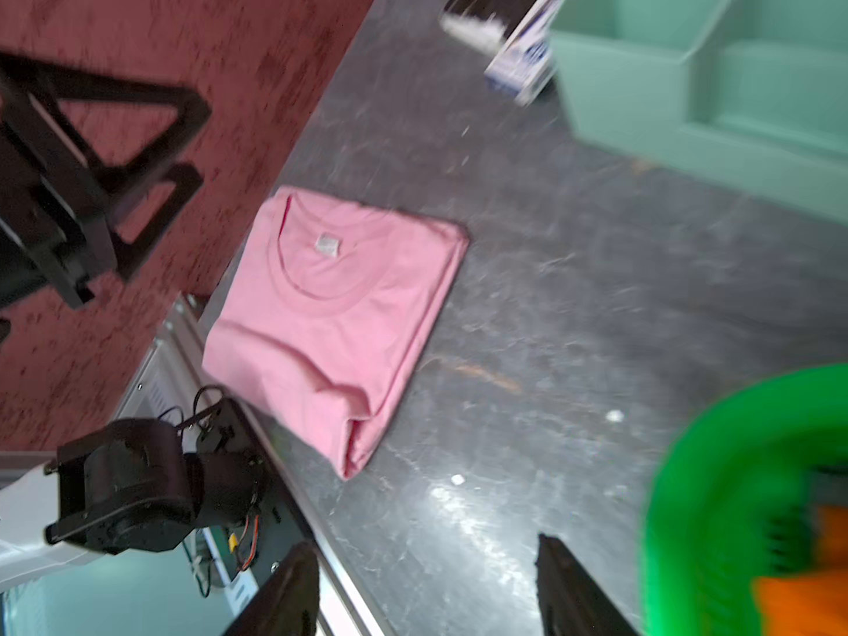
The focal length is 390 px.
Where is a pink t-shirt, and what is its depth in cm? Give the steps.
Pixel: (344, 277)
Endpoints: (279, 421), (371, 208)
Size in pixels = sqrt((371 - 279)^2 + (421 - 208)^2) = 232 px
Physical size: about 21.1 cm
Depth = focal length * physical size / size in pixels = 390 * 21.1 / 232 = 35.5 cm
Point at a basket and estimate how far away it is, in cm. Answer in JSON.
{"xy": [700, 494], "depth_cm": 14.5}
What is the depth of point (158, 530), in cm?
29.2
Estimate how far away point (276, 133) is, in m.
0.541
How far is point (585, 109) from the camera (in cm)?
26.0
